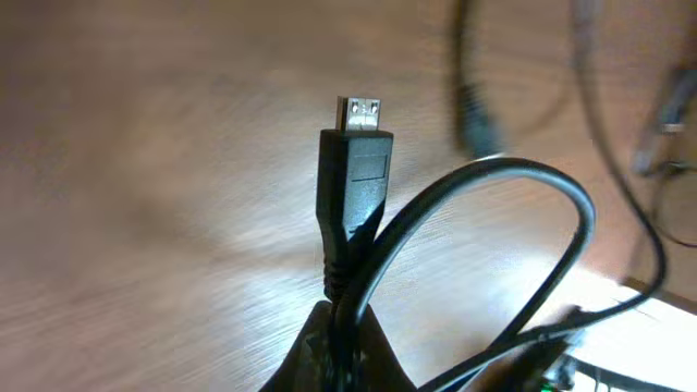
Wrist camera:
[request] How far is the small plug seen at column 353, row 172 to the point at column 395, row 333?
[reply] about 7.1 inches
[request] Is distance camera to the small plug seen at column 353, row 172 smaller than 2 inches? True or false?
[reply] false
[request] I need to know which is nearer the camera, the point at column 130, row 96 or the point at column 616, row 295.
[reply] the point at column 130, row 96
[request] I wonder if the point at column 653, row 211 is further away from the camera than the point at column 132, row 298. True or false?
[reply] true
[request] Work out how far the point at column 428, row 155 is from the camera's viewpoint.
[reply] about 7.8 inches
